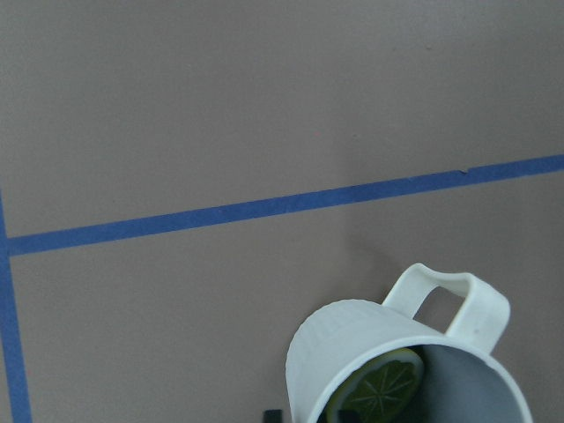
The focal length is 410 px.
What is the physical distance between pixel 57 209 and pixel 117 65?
87 mm

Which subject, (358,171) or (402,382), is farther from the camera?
(358,171)

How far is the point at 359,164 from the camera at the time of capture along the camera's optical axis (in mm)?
240

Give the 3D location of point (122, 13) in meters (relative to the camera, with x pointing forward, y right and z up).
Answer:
(0.232, -0.091, 0.114)

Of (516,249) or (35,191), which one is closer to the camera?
(35,191)

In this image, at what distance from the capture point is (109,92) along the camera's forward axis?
9.06 inches

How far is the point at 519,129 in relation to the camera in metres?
0.248

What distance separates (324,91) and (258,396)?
7.04 inches

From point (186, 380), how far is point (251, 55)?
7.40 inches

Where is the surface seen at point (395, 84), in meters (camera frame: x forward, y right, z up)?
(0.243, 0.067, 0.077)

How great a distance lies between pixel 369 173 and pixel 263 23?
0.351 feet

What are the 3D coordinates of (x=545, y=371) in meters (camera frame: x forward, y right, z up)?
(0.244, 0.158, -0.094)

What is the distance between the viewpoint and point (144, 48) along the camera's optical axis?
232 mm

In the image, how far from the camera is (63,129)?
227 mm

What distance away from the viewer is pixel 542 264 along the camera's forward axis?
0.246m

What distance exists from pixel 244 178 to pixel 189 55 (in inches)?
3.04

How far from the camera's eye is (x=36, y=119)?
22.6cm

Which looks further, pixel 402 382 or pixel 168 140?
pixel 168 140

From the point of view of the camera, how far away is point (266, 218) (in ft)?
0.769

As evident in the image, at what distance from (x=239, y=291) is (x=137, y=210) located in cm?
7.3

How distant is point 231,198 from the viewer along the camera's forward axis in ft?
0.766
